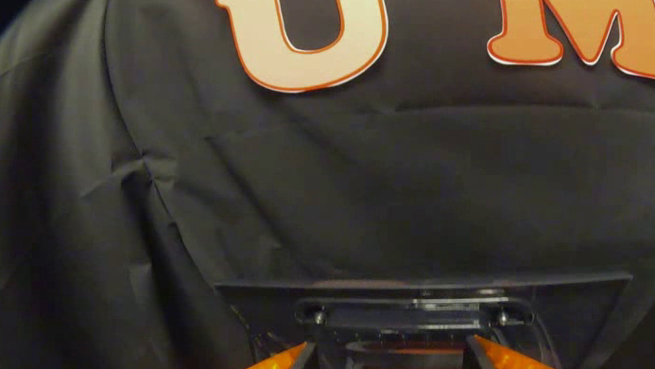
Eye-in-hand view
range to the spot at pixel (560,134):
15in
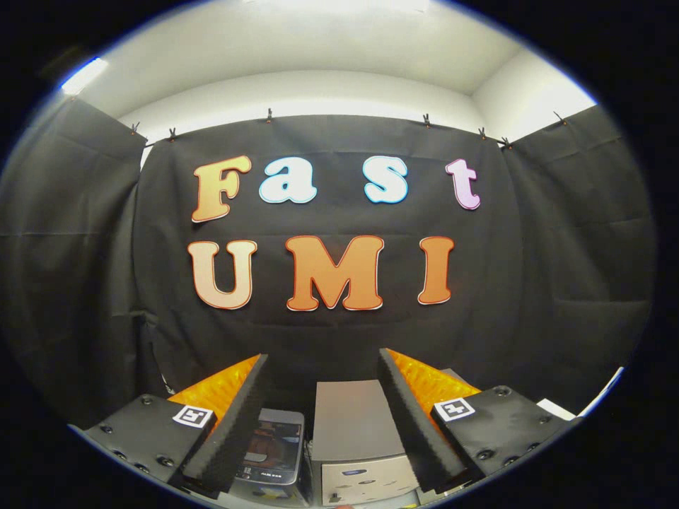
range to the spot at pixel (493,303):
35in
